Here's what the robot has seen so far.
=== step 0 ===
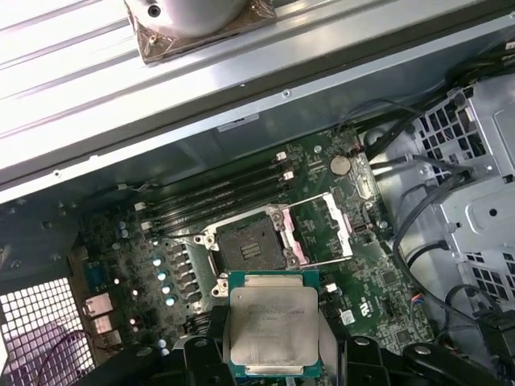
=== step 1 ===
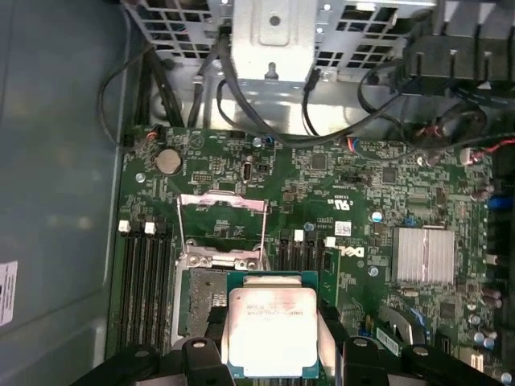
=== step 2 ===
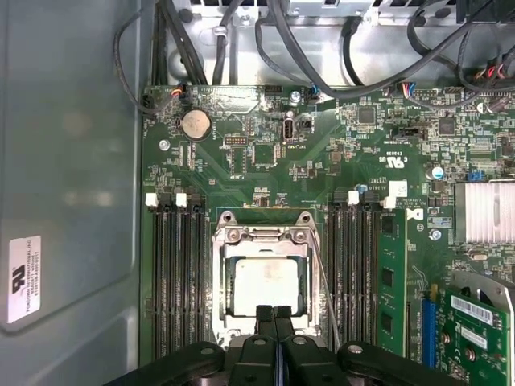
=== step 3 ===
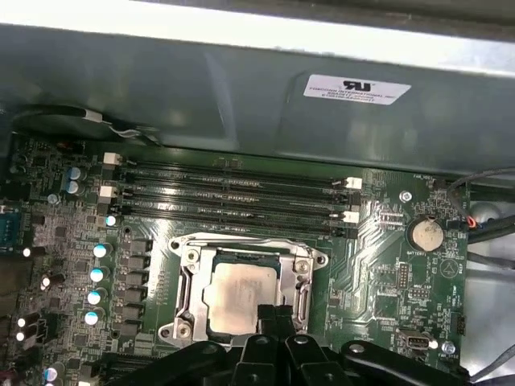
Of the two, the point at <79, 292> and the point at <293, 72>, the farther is the point at <79, 292>.
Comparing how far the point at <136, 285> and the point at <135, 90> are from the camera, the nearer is the point at <135, 90>.
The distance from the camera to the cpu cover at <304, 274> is 200mm.
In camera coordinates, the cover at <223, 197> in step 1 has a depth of 259mm.
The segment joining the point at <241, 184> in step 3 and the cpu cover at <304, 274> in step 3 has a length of 70mm.
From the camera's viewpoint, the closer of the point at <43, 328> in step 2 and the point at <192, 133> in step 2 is the point at <43, 328> in step 2.
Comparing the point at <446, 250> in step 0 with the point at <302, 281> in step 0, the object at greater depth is the point at <446, 250> in step 0.
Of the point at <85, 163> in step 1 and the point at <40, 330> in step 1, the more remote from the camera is the point at <85, 163> in step 1.
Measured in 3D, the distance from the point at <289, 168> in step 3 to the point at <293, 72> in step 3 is 116mm.
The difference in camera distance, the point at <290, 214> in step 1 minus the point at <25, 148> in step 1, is 103mm.
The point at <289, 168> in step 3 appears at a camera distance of 207mm.
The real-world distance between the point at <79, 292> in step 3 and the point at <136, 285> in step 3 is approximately 37mm.
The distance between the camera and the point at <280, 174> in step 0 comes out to 320mm.
